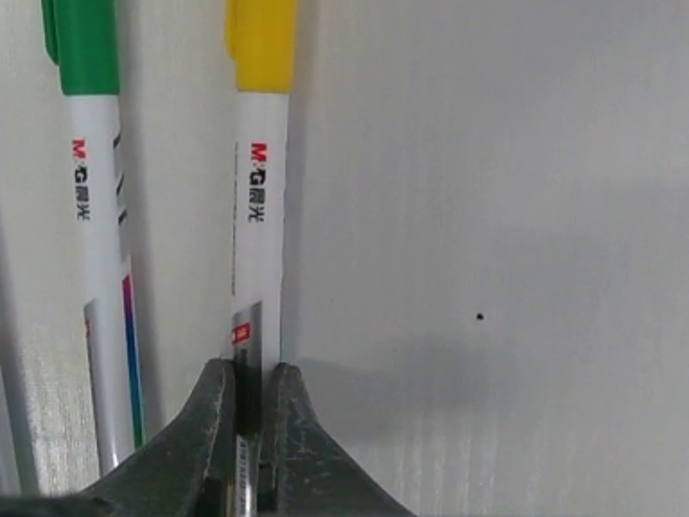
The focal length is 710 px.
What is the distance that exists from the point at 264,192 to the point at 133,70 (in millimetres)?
36

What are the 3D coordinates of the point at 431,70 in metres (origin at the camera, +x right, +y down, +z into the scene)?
(0.017, -0.038, 0.145)

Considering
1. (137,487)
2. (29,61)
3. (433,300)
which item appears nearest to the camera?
(137,487)

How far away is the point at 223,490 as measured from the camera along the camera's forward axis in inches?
3.13

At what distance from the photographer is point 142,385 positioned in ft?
0.49

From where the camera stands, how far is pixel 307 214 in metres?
0.15

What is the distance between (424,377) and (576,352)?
0.115 feet

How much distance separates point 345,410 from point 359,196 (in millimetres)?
48

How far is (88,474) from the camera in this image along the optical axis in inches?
5.94

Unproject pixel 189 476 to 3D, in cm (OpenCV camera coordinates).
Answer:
(-1.9, 2.7, 8.4)

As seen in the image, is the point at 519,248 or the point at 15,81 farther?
the point at 519,248

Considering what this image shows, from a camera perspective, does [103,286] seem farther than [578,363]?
No

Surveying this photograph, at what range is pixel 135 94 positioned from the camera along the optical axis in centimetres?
13.8

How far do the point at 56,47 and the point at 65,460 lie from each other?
0.09 metres

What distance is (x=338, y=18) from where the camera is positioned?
141 millimetres

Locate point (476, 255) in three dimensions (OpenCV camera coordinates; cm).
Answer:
(2.8, 0.0, 15.3)

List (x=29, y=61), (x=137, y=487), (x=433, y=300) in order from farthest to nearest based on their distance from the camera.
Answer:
1. (x=433, y=300)
2. (x=29, y=61)
3. (x=137, y=487)

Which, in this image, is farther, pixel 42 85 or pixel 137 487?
pixel 42 85

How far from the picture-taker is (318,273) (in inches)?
5.89

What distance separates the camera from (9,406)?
146mm

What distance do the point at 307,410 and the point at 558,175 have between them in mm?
78

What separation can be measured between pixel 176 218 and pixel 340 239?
34 millimetres

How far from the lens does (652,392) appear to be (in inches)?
6.50
